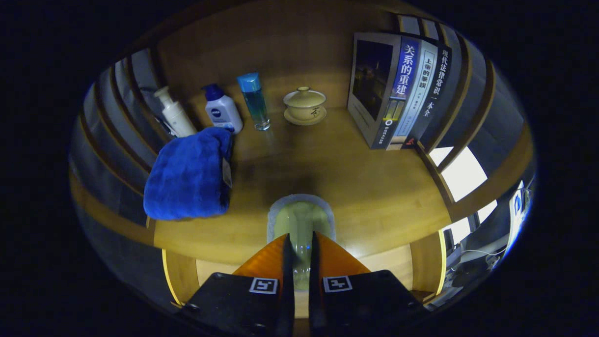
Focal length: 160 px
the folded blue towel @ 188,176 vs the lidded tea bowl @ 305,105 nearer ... the folded blue towel
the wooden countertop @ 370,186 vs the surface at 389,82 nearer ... the surface at 389,82
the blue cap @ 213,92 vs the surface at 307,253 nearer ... the surface at 307,253
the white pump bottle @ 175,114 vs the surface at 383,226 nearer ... the surface at 383,226
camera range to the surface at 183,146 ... 0.238 meters
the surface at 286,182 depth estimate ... 0.246 meters
